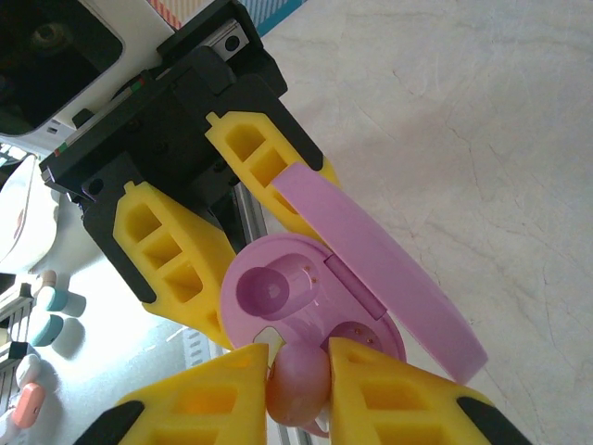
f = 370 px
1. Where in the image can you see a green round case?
not in frame
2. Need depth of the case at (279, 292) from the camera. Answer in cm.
10.9 centimeters
